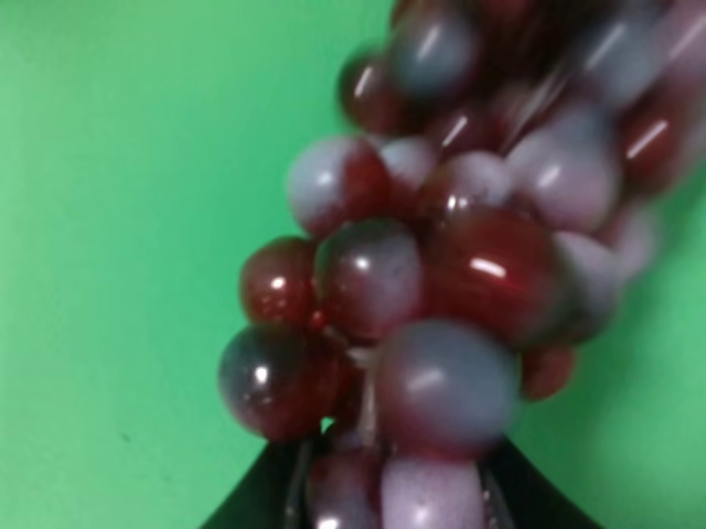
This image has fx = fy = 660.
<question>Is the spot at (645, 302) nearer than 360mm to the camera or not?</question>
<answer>yes</answer>
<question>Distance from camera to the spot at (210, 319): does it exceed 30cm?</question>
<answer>no</answer>
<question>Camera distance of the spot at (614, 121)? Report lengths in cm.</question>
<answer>12.5</answer>
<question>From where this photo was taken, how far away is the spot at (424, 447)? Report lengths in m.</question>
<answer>0.089</answer>
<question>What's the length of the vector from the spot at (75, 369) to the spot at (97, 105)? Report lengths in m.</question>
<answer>0.067</answer>
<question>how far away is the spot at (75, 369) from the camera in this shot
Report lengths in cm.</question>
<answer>16.6</answer>
